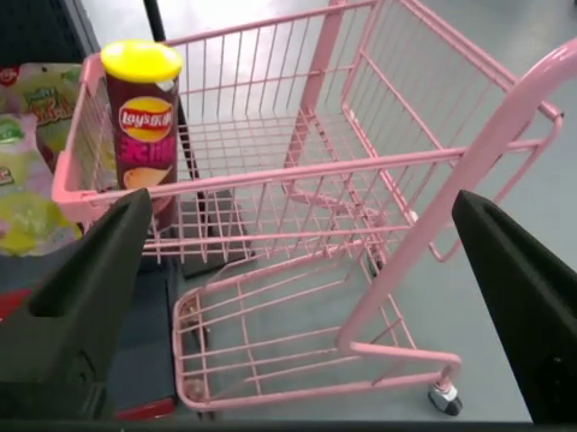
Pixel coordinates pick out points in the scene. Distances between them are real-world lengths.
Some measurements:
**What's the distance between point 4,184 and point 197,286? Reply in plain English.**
I'd say 626 mm.

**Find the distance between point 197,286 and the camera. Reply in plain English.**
1065 mm, roughly.

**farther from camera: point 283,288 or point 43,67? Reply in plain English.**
It's point 283,288.

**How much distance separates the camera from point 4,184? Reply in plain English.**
497 mm.

